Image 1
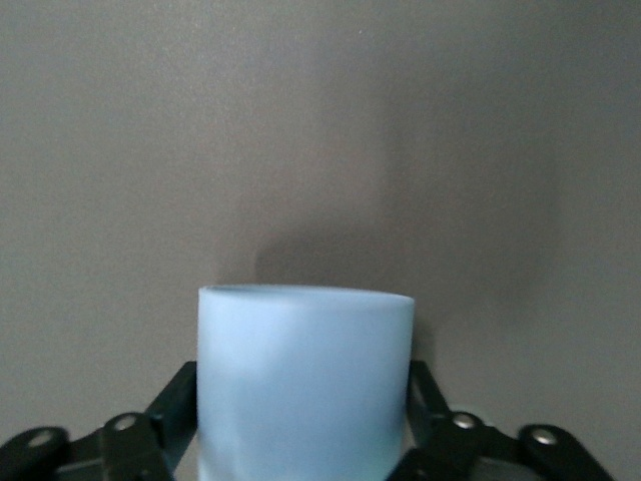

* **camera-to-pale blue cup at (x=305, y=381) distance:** 11 cm
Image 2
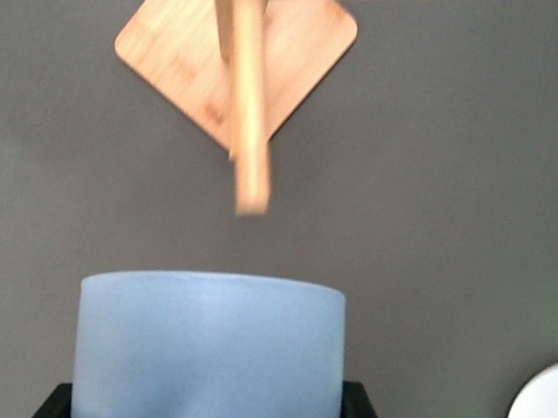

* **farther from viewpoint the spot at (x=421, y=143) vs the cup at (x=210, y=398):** the spot at (x=421, y=143)
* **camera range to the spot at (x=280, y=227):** 51 cm
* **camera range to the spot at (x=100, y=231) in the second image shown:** 49 cm
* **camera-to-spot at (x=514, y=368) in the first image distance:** 18 cm
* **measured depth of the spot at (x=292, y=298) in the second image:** 12 cm
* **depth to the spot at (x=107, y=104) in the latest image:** 47 cm
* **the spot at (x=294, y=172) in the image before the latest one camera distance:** 19 cm
